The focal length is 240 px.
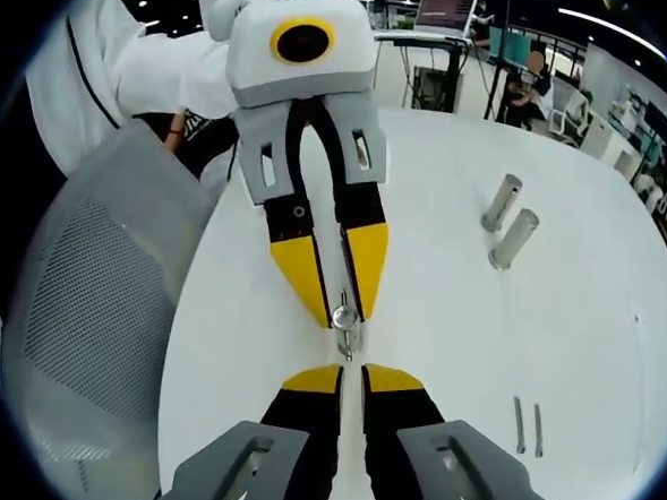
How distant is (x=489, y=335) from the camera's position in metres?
0.157

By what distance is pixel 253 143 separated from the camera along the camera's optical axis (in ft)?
0.380

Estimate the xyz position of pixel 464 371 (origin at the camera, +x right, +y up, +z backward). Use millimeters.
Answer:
(97, -89, -143)

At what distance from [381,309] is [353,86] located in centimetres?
15.7

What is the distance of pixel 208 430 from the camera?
0.128 meters

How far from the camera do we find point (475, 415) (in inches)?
4.76

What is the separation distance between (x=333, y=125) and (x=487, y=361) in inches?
7.71

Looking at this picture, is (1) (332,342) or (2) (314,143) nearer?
(1) (332,342)

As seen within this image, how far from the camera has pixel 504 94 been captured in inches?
51.01

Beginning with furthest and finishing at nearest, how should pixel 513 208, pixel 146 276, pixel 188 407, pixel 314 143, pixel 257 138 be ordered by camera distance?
1. pixel 314 143
2. pixel 513 208
3. pixel 146 276
4. pixel 188 407
5. pixel 257 138

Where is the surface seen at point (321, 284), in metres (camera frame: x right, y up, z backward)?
(-0.006, -0.016, -0.112)

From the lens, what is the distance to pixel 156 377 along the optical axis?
175mm

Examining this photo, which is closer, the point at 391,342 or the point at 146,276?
the point at 391,342

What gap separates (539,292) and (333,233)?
21.8 cm

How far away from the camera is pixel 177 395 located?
0.144 m

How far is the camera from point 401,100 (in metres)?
1.555

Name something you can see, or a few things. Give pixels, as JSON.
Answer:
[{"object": "grey mesh chair", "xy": [88, 324]}, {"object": "thin cotter pin", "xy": [348, 343]}]

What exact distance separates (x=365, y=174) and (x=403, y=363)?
0.130 metres
